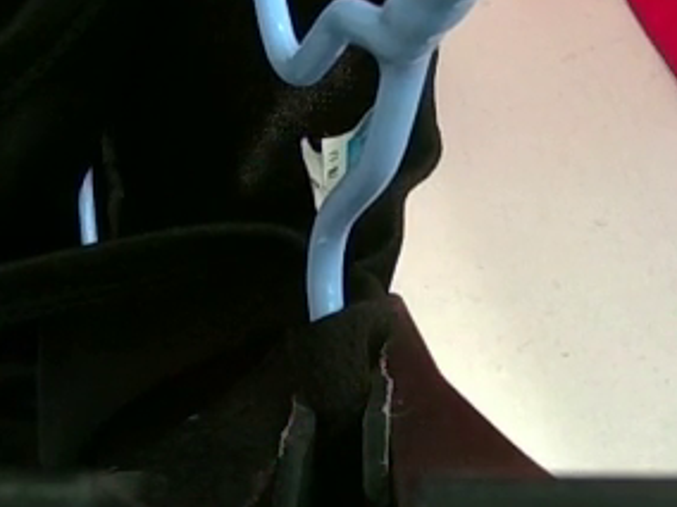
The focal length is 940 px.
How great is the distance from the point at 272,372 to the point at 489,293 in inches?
15.89

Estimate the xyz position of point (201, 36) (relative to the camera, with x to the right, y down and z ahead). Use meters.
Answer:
(-0.025, -0.040, 0.171)

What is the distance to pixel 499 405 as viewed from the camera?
47.3 cm

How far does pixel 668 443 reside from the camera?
480 mm

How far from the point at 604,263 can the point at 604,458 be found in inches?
4.44

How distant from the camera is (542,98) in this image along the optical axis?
56.8cm

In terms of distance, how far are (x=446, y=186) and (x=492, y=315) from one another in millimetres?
80

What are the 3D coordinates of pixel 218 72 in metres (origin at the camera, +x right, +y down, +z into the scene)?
(-0.022, -0.033, 0.170)

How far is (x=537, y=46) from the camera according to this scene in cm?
58.7

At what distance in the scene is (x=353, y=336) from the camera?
0.120 m

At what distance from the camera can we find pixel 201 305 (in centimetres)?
16.6

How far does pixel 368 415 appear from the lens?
0.308 ft

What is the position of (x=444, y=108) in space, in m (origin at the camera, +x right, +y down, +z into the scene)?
(0.063, -0.087, 0.550)

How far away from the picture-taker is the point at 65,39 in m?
0.174

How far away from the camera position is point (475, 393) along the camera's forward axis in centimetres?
47.3
